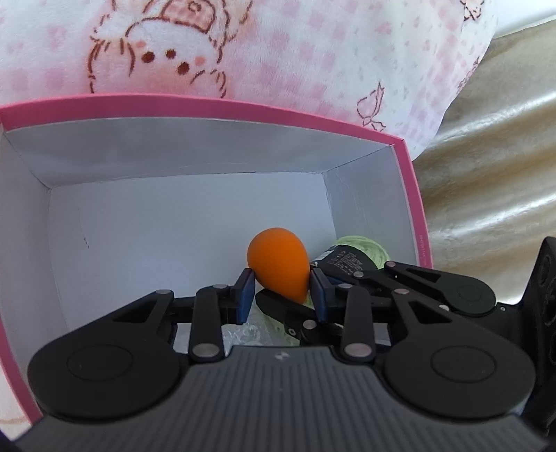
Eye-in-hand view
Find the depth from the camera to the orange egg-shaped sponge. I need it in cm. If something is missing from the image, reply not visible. approximately 13.7 centimetres
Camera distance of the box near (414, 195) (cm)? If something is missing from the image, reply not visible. approximately 20.4 centimetres
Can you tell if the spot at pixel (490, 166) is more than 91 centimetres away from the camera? no
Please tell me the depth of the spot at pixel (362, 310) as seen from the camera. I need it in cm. approximately 7.9 centimetres
